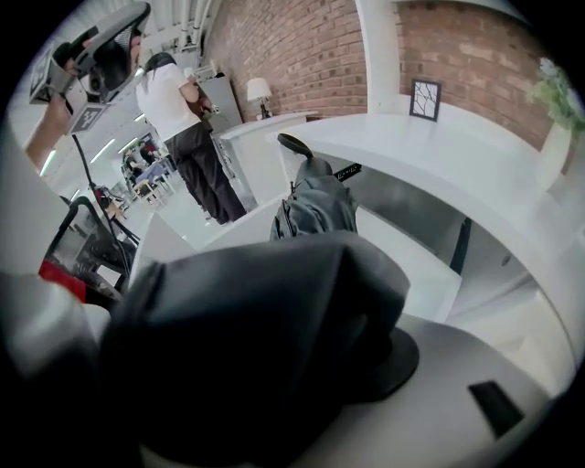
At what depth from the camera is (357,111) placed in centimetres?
58.3

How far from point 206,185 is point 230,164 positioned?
0.644 m

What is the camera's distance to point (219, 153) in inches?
59.08

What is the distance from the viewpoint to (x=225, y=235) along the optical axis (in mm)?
251

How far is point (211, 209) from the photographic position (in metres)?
1.087

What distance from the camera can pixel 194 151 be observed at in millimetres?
728

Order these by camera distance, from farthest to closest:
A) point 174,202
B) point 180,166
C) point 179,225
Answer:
1. point 174,202
2. point 179,225
3. point 180,166

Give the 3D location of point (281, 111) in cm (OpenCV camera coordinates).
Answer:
(-11.0, -115.1, 106.5)

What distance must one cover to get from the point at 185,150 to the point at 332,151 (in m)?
1.037

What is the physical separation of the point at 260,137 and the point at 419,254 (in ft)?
2.906

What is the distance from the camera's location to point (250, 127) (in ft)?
2.338

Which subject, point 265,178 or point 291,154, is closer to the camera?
point 291,154

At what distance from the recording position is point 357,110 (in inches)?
22.72

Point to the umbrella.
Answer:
(313, 205)

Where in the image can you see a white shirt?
(177, 114)

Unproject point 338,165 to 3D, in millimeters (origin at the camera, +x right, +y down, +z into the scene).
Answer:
(135, -201, 380)

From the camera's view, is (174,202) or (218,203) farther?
(174,202)

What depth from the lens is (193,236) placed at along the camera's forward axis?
4.252ft

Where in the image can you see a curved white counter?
[440,151]

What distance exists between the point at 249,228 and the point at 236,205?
0.945 m
